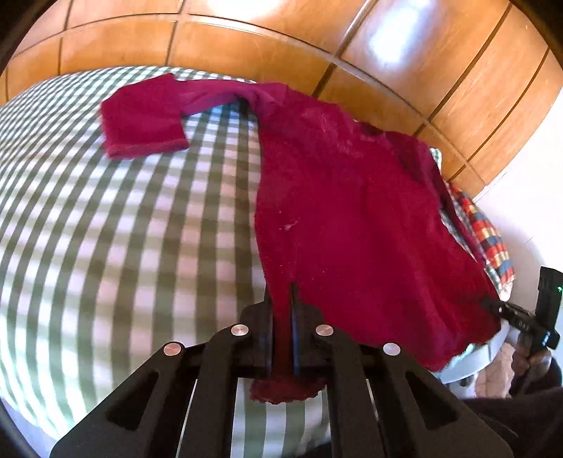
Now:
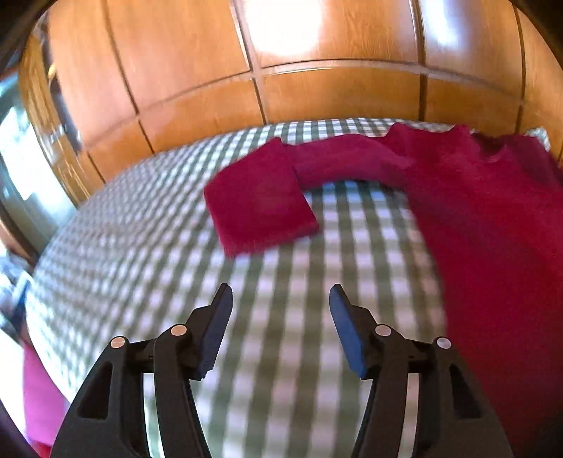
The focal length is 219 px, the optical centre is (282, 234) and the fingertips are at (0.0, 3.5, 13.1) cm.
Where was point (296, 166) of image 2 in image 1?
[177, 95]
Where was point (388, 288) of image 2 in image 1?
[215, 190]
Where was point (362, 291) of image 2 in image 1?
[192, 188]
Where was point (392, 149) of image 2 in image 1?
[266, 92]
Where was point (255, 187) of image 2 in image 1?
[138, 105]
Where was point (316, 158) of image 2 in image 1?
[196, 90]
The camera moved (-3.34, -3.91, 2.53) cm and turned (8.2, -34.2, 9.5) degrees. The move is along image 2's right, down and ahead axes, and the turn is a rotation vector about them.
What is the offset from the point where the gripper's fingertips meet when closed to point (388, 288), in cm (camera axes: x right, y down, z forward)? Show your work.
Match in image 1: (215, 190)
Lens distortion: too large to triangulate
Depth by eye ≈ 15.3 cm
Right of the camera ≈ 8.3 cm
Down from the camera ≈ 4.2 cm
From the fingertips = (right, down, depth) − fingertips = (8.3, 4.2, 15.3) − (0.0, 3.5, 13.1) = (8.3, 0.7, 2.2) cm
If I closed now, would that point be between the fingertips? no
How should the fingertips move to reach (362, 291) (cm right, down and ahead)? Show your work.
Match in image 1: (192, 188)
Lens distortion: too large to triangulate
Depth by eye ≈ 15.7 cm
Right of the camera ≈ 6.2 cm
Down from the camera ≈ 4.4 cm
From the fingertips = (right, down, depth) − fingertips = (6.2, 4.4, 15.7) − (0.0, 3.5, 13.1) = (6.2, 0.9, 2.6) cm
If I closed now, would that point be between the fingertips? no
